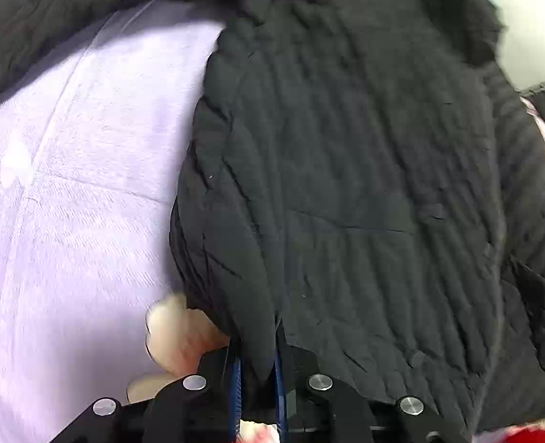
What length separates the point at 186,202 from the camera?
0.459ft

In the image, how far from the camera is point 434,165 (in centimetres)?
22.4

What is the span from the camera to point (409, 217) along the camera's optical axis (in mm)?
209

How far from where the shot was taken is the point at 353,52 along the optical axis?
8.95 inches

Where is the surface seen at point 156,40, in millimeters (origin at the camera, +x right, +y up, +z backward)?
(-85, 140, -183)

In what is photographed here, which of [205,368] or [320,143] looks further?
[320,143]

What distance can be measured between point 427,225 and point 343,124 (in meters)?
0.101

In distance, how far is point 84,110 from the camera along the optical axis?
6.25 inches

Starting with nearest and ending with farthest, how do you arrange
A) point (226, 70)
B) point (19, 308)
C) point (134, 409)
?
point (134, 409), point (19, 308), point (226, 70)

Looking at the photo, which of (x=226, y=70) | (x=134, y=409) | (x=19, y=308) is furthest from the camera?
(x=226, y=70)

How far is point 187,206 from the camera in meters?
0.139

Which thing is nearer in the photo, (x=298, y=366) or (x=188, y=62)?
(x=298, y=366)

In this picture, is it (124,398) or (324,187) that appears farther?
(324,187)

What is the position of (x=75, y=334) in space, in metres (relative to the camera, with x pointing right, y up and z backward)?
(-0.116, -0.064, -0.137)

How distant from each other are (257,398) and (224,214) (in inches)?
3.00

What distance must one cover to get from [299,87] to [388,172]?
92mm

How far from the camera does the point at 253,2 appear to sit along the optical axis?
0.674 ft

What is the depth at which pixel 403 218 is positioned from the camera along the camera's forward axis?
0.677 feet

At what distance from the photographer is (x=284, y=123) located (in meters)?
0.197

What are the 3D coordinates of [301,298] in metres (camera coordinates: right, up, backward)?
(0.018, -0.046, -0.173)

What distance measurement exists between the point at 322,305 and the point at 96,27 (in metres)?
0.271

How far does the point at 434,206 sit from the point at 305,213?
115mm

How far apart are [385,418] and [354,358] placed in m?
0.115
